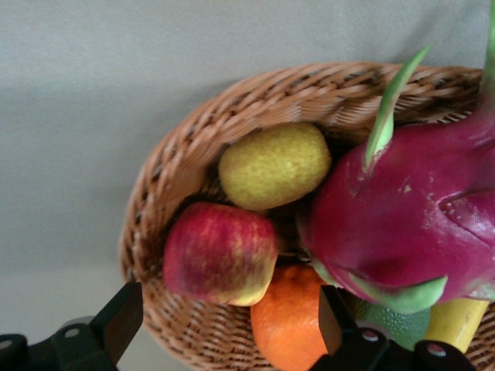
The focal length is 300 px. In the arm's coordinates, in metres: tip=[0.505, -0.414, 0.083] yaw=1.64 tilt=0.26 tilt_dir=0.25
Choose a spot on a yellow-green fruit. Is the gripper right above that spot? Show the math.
Yellow-green fruit: pixel (275, 164)
Spot straight below the gripper: (231, 298)
Gap right in the image ≈ 0.026 m
Gap up in the image ≈ 0.072 m
Image right, in the arm's axes = (cos(yaw), sin(yaw)) = (cos(1.64), sin(1.64)) = (-0.069, 0.998)
Image up, in the arm's axes = (-sin(yaw), cos(yaw)) = (-0.998, -0.069)
Move = gap right · image right + gap up · image up = 0.026 · (-0.069, 0.998) + 0.072 · (-0.998, -0.069) = (-0.074, 0.021) m
New position = tip + move = (0.505, -0.414) + (-0.074, 0.021) = (0.431, -0.393) m
Length of the move = √((-0.074)² + 0.021²) = 0.077 m
Lined up (within 0.02 m)? 0.077 ≥ 0.02, so no
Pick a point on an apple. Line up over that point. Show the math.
Apple: pixel (220, 253)
Spot straight below the gripper: (231, 298)
Gap right in the image ≈ -0.005 m
Gap up in the image ≈ 0.025 m
Image right, in the arm's axes = (cos(yaw), sin(yaw)) = (cos(1.64), sin(1.64)) = (-0.069, 0.998)
Image up, in the arm's axes = (-sin(yaw), cos(yaw)) = (-0.998, -0.069)
Move = gap right · image right + gap up · image up = -0.005 · (-0.069, 0.998) + 0.025 · (-0.998, -0.069) = (-0.025, -0.007) m
New position = tip + move = (0.505, -0.414) + (-0.025, -0.007) = (0.480, -0.421) m
Length of the move = √((-0.025)² + (-0.007)²) = 0.026 m
Lined up before the move (within 0.02 m)? 0.026 ≥ 0.02, so no
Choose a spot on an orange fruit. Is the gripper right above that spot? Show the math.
Orange fruit: pixel (289, 328)
Spot straight below the gripper: (231, 298)
Gap right in the image ≈ 0.036 m
Gap up in the image ≈ -0.038 m
Image right, in the arm's axes = (cos(yaw), sin(yaw)) = (cos(1.64), sin(1.64)) = (-0.069, 0.998)
Image up, in the arm's axes = (-sin(yaw), cos(yaw)) = (-0.998, -0.069)
Move = gap right · image right + gap up · image up = 0.036 · (-0.069, 0.998) + (-0.038) · (-0.998, -0.069) = (0.035, 0.039) m
New position = tip + move = (0.505, -0.414) + (0.035, 0.039) = (0.540, -0.375) m
Length of the move = √(0.035² + 0.039²) = 0.052 m
Lined up (within 0.02 m)? 0.052 ≥ 0.02, so no
